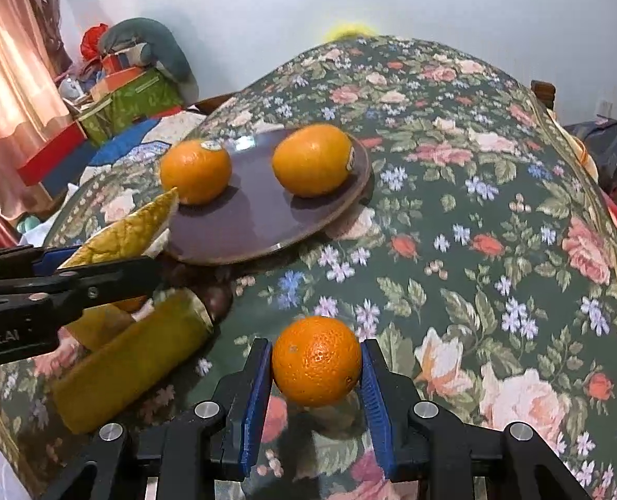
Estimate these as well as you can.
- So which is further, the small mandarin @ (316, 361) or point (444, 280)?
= point (444, 280)
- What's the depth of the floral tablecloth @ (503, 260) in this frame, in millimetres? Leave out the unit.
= 187
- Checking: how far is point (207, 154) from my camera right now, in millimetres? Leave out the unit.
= 260
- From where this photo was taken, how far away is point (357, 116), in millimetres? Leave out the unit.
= 380
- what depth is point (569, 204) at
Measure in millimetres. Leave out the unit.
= 203
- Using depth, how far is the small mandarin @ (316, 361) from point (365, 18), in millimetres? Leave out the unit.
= 1470
